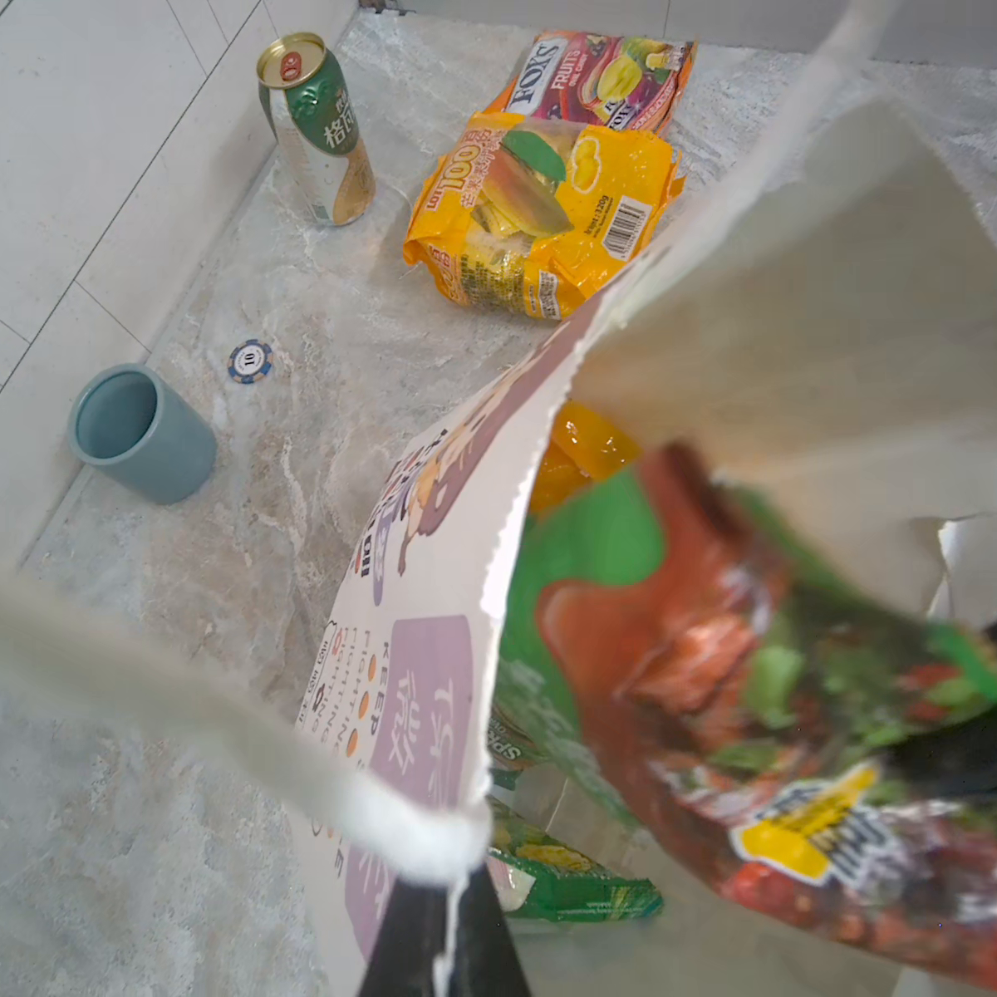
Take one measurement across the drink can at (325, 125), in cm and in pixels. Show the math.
Actual size ≈ 6.4 cm
Edge pixels: (278, 142), (354, 116)
Size in the image = √((354 − 278)² + (142 − 116)²) = 80 px
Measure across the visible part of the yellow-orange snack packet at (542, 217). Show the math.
Actual size ≈ 14.5 cm
Edge pixels: (525, 313), (560, 120)
Size in the image = √((560 − 525)² + (313 − 120)²) = 196 px
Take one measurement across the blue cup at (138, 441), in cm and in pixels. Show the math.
Actual size ≈ 7.2 cm
Edge pixels: (109, 475), (179, 395)
Size in the image = √((179 − 109)² + (475 − 395)²) = 106 px
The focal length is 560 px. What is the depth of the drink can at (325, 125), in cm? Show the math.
Depth = focal length × actual size ÷ size in the image = 560 × 6.4 ÷ 80 = 44.8 cm
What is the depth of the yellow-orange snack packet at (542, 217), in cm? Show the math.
Depth = focal length × actual size ÷ size in the image = 560 × 14.5 ÷ 196 = 41.4 cm
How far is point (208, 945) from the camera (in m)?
0.341
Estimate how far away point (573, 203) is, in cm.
42.0
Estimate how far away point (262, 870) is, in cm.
35.0
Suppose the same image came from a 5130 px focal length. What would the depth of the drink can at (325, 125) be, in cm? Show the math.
Depth = focal length × actual size ÷ size in the image = 5130 × 6.4 ÷ 80 = 410.4 cm
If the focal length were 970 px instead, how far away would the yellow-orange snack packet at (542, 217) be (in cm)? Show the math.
Depth = focal length × actual size ÷ size in the image = 970 × 14.5 ÷ 196 = 71.8 cm
